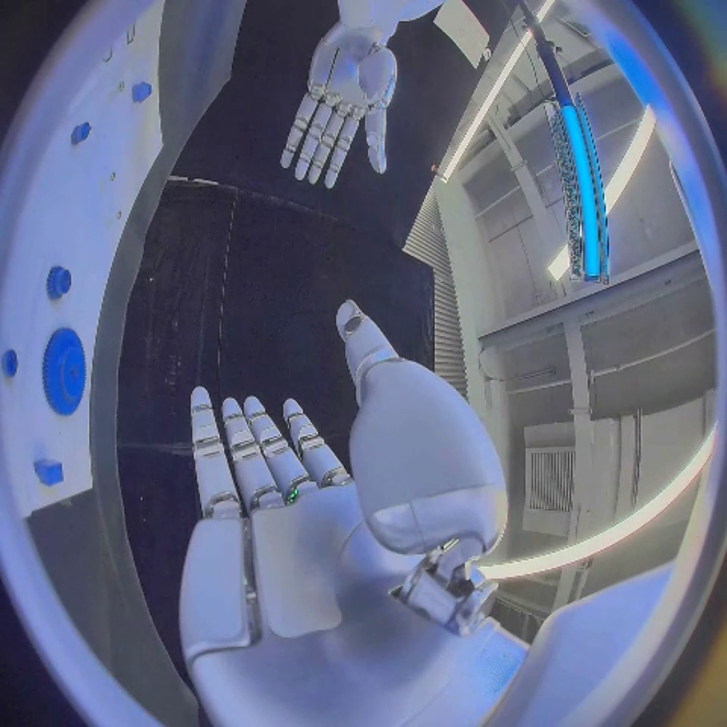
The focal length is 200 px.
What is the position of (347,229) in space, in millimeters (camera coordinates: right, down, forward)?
(-44, -515, 899)

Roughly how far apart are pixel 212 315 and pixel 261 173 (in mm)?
503

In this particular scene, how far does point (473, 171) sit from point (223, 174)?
2.67 m

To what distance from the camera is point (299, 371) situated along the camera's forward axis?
2.478ft

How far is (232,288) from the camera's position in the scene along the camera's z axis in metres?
0.64

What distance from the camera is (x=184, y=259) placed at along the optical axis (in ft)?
1.72

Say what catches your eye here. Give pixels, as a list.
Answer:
- blue disc [64, 368]

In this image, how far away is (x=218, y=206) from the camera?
590 mm

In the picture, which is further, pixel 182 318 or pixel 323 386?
pixel 323 386

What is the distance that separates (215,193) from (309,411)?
2.621 feet

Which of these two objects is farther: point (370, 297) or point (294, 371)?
point (370, 297)

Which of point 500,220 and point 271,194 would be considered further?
point 500,220

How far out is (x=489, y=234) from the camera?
87.79 inches

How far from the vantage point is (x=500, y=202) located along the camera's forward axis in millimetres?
1954

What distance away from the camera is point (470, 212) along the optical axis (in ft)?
6.53

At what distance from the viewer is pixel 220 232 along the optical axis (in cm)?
60.5

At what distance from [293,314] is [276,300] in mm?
77

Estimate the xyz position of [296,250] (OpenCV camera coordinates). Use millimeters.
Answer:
(-249, -370, 766)
